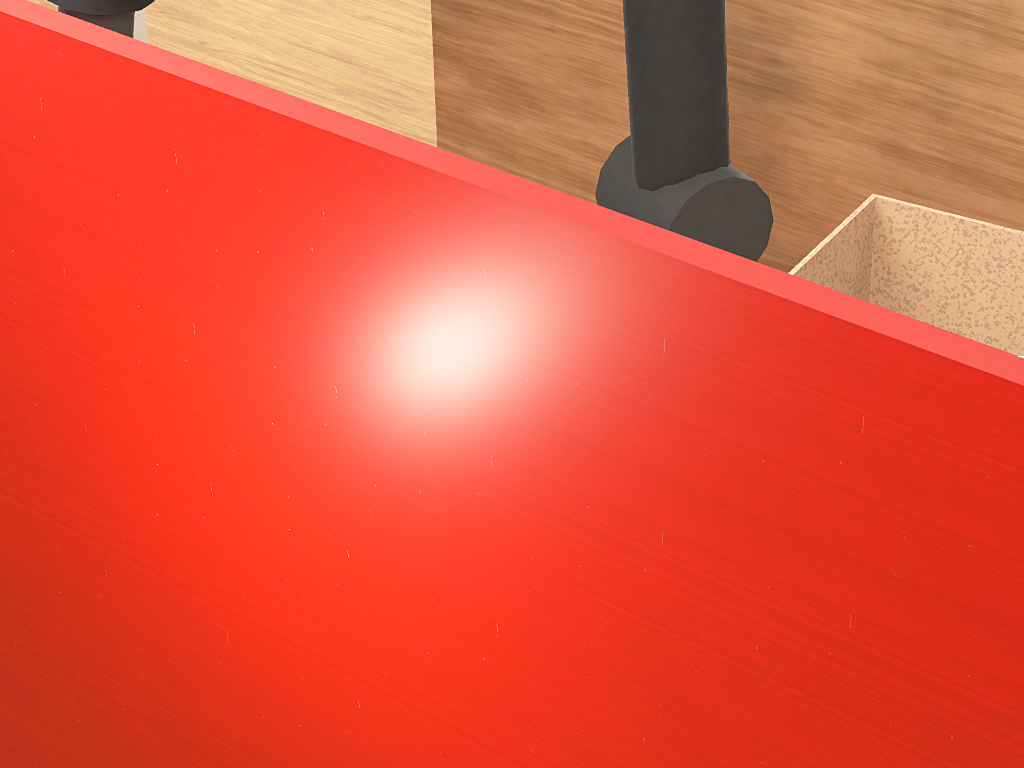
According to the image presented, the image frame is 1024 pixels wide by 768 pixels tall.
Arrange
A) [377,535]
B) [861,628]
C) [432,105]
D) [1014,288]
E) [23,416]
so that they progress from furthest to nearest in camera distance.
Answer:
1. [432,105]
2. [1014,288]
3. [23,416]
4. [377,535]
5. [861,628]

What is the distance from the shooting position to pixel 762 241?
2009 mm

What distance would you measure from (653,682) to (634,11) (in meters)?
0.737

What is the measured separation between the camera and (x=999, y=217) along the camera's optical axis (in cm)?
233.8

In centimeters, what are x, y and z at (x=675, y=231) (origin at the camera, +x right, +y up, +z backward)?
(13.0, 12.1, -195.9)

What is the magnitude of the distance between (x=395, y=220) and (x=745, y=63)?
122.8cm

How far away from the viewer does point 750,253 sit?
2.008 m

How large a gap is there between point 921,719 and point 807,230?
134.6 cm

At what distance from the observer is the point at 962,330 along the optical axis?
75.31 inches

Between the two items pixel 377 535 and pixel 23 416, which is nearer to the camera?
pixel 377 535

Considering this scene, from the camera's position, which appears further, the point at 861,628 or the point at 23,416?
the point at 23,416

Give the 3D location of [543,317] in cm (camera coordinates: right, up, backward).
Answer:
(1.6, 3.4, -124.8)

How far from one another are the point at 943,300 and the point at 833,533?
2.503 ft

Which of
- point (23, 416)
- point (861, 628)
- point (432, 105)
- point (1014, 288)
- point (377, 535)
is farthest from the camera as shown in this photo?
point (432, 105)

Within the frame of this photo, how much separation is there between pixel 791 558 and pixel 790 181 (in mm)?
1321

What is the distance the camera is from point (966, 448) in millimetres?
1104

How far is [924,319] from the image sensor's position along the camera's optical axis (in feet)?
6.324

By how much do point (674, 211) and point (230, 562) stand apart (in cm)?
57.7

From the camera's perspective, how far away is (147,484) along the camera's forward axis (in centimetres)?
155.5

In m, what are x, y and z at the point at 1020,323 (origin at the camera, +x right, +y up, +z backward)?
(0.388, 0.046, -1.881)

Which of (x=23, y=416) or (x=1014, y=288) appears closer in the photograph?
(x=23, y=416)

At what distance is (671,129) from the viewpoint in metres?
1.941

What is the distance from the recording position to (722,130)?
1.962 m
